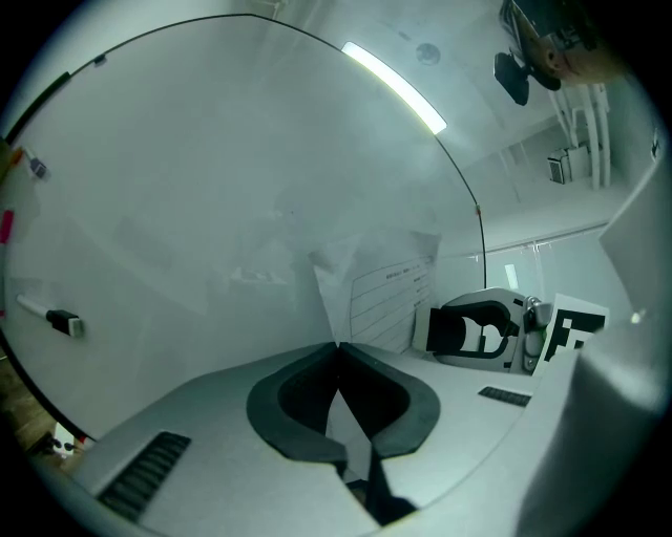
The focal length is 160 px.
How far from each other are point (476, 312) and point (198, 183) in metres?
0.327

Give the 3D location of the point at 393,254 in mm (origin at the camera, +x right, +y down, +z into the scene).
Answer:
(62, -14, 166)

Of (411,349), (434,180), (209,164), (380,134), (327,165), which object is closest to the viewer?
(209,164)

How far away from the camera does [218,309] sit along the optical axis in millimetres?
90

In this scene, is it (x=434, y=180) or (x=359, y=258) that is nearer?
(x=359, y=258)

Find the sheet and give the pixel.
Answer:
(389, 294)

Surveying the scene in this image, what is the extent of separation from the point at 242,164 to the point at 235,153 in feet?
0.043

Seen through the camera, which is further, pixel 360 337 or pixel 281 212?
pixel 360 337

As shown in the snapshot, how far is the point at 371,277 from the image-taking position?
0.151m

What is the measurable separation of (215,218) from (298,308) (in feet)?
0.295

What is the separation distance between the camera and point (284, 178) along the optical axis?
0.122 m

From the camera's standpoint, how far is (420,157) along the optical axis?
0.280 meters

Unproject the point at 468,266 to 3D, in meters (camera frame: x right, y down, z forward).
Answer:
(0.347, -0.002, 0.344)

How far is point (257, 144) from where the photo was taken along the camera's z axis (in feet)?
0.369

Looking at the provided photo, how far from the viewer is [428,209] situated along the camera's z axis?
247 mm

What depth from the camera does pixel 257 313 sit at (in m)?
0.102

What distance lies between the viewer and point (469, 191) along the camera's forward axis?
0.532m

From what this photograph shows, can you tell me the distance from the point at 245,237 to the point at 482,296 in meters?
0.277
